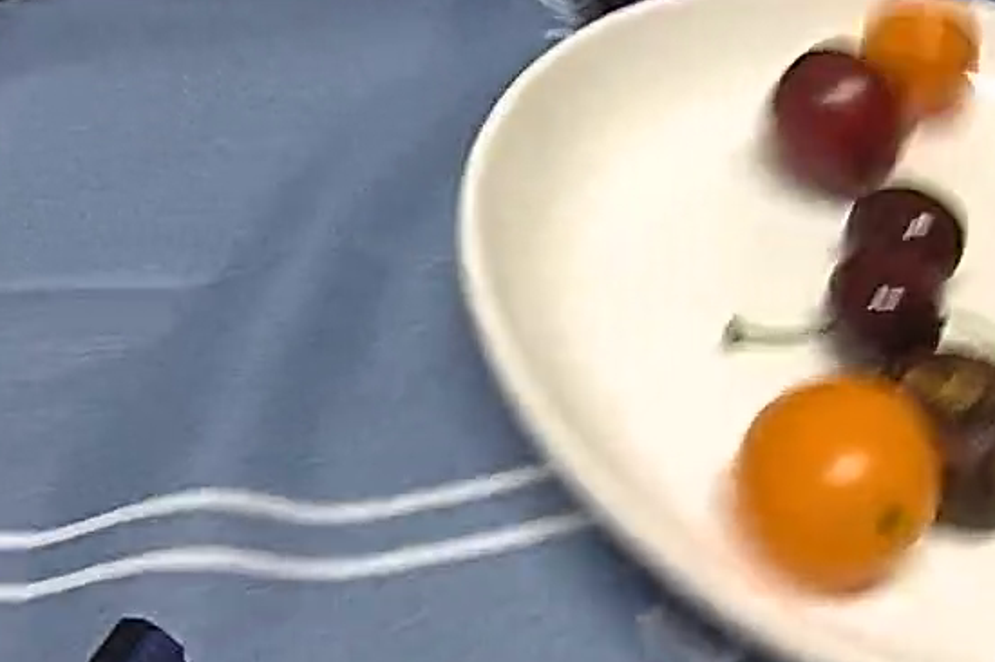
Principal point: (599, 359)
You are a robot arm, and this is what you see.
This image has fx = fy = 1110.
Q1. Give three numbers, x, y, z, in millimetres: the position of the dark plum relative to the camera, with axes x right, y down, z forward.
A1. (63, -59, 275)

